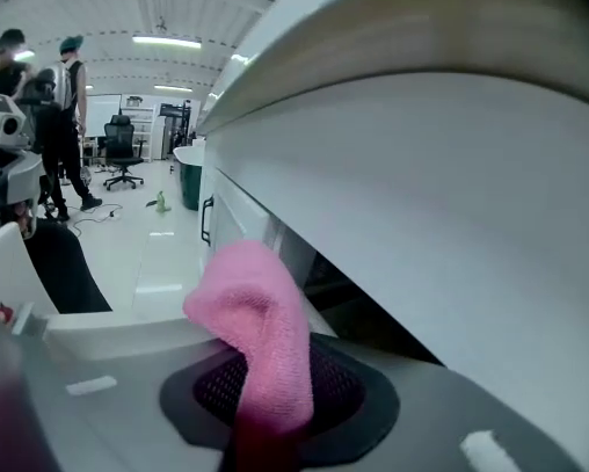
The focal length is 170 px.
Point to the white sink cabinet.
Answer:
(467, 186)

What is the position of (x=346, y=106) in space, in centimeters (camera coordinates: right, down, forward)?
(2.5, -6.3, 7.3)

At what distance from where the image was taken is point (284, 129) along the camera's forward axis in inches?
4.74

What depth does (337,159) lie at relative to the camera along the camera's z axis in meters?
0.08

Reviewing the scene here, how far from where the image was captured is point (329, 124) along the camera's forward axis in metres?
0.08

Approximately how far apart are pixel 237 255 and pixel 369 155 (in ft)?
0.30

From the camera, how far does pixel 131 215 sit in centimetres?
131.9

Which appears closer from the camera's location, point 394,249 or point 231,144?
point 394,249

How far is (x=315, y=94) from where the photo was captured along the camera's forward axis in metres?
0.09

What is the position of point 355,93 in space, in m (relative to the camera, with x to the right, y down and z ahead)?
(0.029, -0.066, 0.068)

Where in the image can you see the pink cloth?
(257, 324)

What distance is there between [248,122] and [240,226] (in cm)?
12.7

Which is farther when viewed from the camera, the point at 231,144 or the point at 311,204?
the point at 231,144

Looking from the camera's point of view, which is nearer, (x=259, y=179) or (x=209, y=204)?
(x=259, y=179)

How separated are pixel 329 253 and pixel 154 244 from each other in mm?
1471

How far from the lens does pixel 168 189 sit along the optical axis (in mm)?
2089

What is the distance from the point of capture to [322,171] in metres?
0.09

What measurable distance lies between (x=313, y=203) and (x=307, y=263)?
109 mm

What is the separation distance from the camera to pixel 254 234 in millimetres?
171
